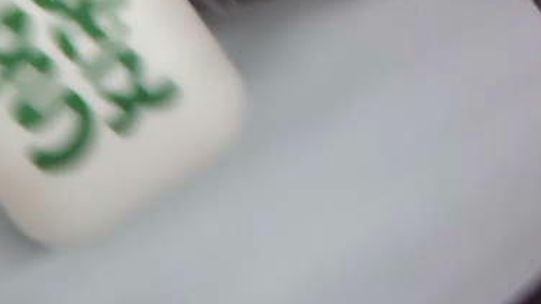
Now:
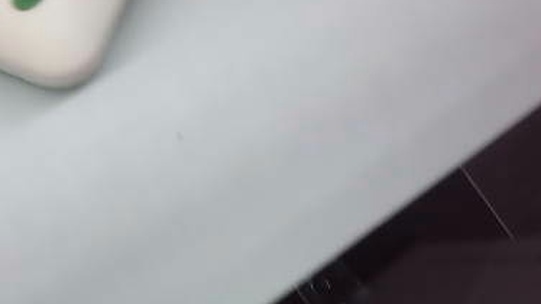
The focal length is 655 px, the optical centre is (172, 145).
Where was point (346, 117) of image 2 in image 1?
[370, 288]
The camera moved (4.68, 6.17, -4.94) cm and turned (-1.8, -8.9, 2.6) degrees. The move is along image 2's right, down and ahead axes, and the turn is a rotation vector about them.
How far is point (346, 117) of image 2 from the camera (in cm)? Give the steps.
Match in image 1: (370, 288)
Lens distortion: small
Without the rotation = (370, 288) rotated by (1.8, 8.9, -2.6) degrees = (492, 263)
Shift in x = 492 - 346 = 146 px
Pixels from centre = 492 - 172 = 320 px
Depth = (focal length * move right - pixels from centre * move ahead) / shift = (655 * 4.68 - 320 * (-4.94)) / 146 = (3065.4 - (-1580.8)) / 146 = 4646.2 / 146 = 31.8 cm
